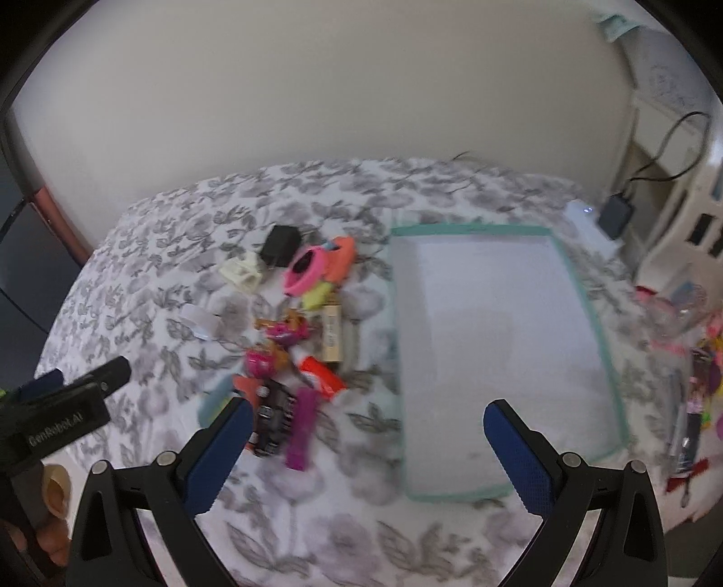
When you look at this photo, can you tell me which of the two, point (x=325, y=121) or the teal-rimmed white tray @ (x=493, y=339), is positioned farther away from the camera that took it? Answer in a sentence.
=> Comparing how far point (x=325, y=121) and the teal-rimmed white tray @ (x=493, y=339) are from the camera, the farther is point (x=325, y=121).
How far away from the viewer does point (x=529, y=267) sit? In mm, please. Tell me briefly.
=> Along the camera's viewing axis, point (x=529, y=267) is 307 mm out.
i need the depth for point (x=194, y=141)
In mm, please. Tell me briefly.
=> The camera sees point (x=194, y=141) at a depth of 489 mm.
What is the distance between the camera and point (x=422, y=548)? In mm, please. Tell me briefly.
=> The distance between the lens and point (x=422, y=548) is 172 mm.
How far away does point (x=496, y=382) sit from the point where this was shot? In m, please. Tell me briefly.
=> Looking through the camera, point (x=496, y=382) is about 0.242 m away.
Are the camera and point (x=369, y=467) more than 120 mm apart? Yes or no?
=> yes
